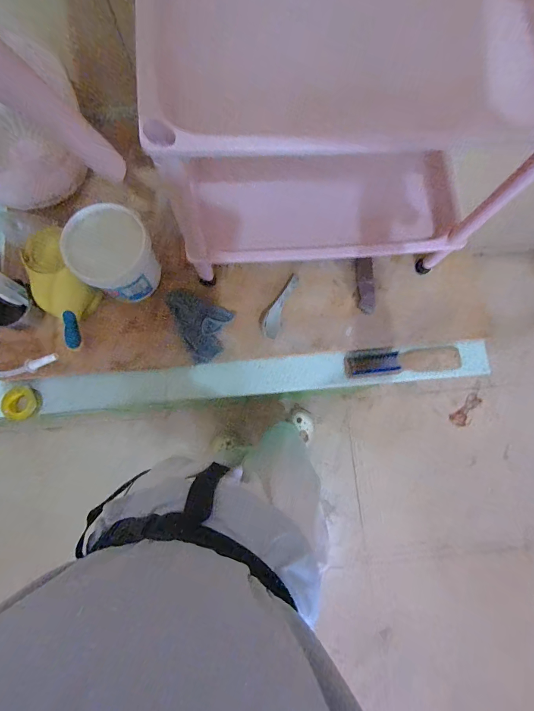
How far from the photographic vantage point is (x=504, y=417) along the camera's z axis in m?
1.27

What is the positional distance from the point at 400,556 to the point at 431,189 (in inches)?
47.28

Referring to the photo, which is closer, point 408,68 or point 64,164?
point 408,68

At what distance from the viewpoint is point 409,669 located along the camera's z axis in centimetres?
111.9

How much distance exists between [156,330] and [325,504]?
3.118ft

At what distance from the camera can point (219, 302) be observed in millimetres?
593

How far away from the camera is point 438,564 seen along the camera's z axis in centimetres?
120.3

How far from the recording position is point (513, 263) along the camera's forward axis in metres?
1.38

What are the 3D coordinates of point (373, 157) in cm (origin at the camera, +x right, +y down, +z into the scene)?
(17.4, -32.3, 55.5)

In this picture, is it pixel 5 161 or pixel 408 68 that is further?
pixel 5 161

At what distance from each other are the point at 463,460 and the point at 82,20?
1552mm

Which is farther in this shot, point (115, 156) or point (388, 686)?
point (388, 686)

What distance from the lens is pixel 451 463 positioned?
1274mm

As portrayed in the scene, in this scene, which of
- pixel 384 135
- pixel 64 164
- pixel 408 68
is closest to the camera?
pixel 408 68

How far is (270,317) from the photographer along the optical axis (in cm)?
59.7

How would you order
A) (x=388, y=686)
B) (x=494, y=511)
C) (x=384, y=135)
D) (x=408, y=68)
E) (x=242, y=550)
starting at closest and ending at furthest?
(x=242, y=550) < (x=408, y=68) < (x=384, y=135) < (x=388, y=686) < (x=494, y=511)

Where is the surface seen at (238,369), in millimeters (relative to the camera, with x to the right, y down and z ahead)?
(-51, 25, 602)

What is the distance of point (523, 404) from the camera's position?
4.147ft

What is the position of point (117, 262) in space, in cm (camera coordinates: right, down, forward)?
(-24.3, -15.1, 55.1)

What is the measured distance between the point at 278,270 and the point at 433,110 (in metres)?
0.33

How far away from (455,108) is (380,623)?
1.40 meters

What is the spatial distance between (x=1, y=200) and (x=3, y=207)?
0.01 metres

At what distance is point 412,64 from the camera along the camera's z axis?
1.570 feet
